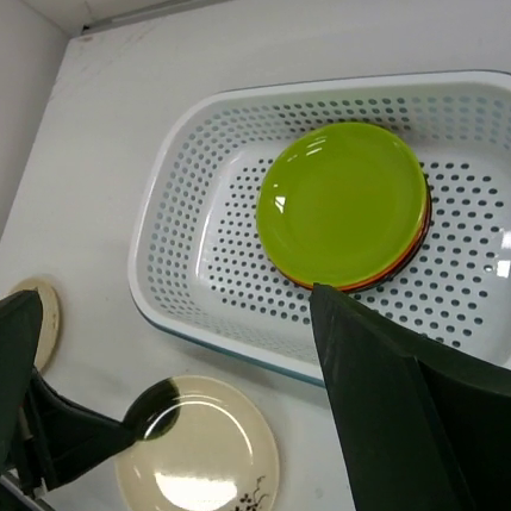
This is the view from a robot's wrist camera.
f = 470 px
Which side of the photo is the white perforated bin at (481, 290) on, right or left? right
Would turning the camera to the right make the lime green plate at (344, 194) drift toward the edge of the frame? no
